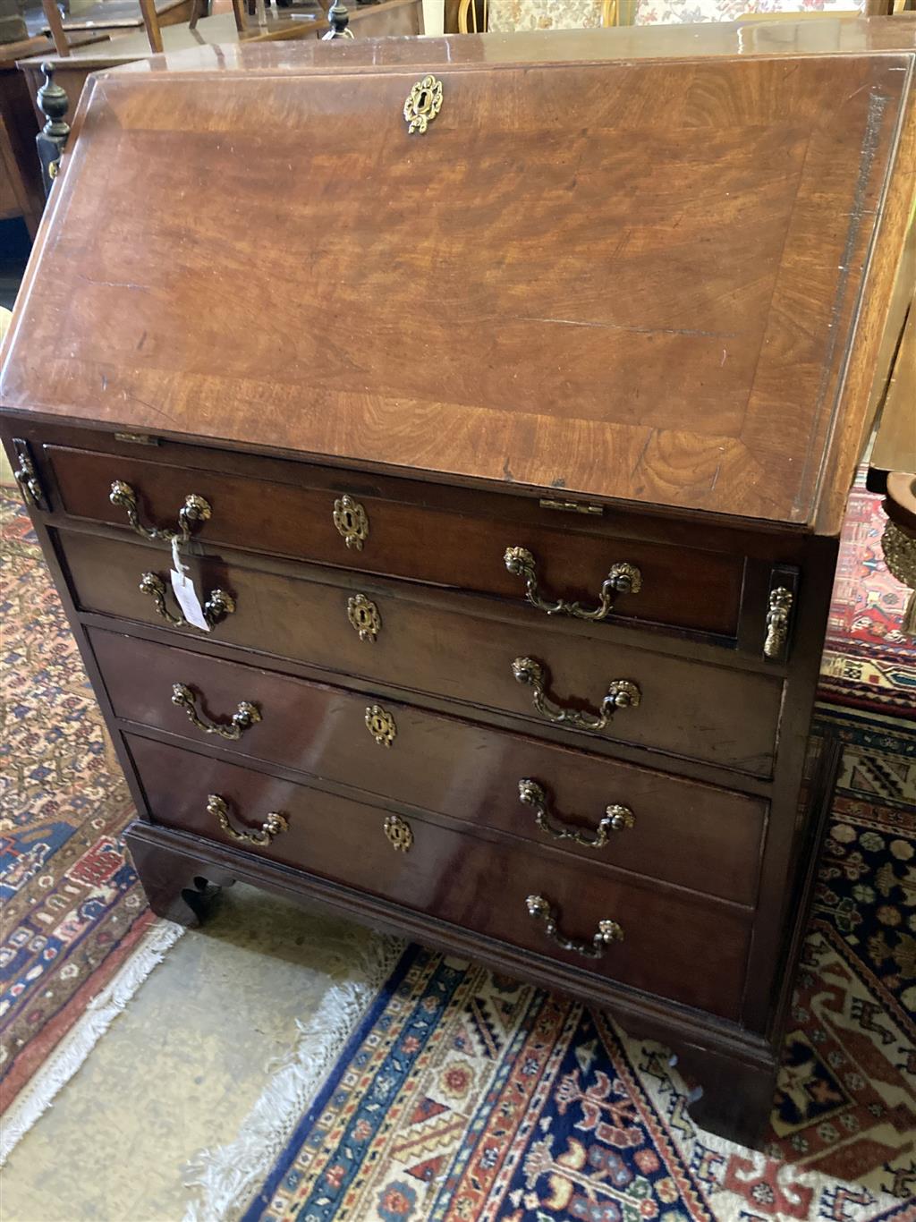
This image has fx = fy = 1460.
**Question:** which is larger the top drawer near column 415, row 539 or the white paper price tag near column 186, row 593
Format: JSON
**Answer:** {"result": "top drawer"}

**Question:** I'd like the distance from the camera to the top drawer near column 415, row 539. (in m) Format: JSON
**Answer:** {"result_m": 1.52}

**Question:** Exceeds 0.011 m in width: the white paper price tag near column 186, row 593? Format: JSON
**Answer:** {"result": true}

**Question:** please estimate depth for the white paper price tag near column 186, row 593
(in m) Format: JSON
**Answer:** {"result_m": 1.70}

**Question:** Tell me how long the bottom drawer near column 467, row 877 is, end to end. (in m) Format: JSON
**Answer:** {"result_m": 0.78}

